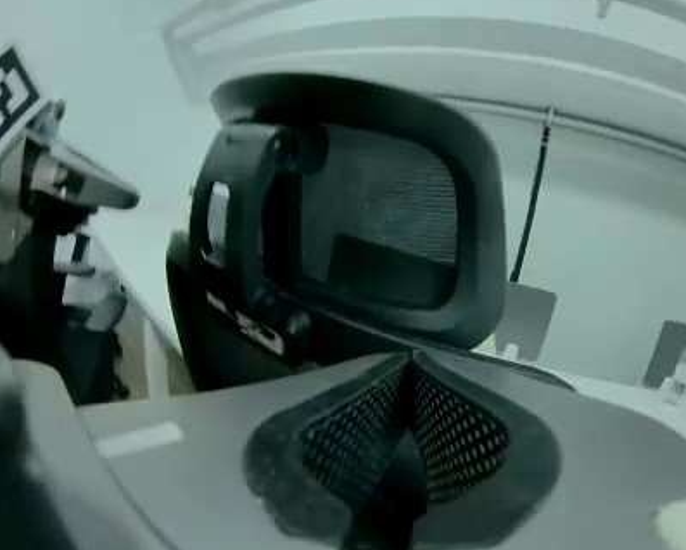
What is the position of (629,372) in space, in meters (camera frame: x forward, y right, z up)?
(0.688, 1.163, -0.497)

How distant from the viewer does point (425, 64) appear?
905 millimetres

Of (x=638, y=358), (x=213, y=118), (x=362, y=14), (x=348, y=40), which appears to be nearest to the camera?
(x=638, y=358)

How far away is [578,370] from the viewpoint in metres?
0.819

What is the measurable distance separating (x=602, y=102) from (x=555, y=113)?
0.212 meters

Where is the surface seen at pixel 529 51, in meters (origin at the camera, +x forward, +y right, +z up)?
(0.629, 0.704, 0.894)

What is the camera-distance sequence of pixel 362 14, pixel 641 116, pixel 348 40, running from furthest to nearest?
pixel 348 40, pixel 362 14, pixel 641 116

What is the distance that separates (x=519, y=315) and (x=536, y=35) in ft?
3.542

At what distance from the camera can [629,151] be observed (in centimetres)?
59.6

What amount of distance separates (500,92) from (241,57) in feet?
5.774

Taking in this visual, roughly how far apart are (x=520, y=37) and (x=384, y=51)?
645 mm

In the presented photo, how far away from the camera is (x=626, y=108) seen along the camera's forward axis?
504 millimetres

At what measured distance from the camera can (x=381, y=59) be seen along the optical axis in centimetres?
100.1

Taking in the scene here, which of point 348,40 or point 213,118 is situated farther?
point 213,118

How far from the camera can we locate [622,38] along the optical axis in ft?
1.109

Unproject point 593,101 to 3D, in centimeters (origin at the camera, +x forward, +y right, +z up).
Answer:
(58.5, 97.6, 68.1)

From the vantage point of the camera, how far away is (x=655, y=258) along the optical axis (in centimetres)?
59.5

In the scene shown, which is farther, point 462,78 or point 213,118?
point 213,118

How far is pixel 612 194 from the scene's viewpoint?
67.4cm

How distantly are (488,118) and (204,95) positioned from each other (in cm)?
202.9

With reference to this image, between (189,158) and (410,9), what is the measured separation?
5.638 feet

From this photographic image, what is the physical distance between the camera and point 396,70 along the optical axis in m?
1.008

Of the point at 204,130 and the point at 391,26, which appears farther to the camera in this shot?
the point at 204,130
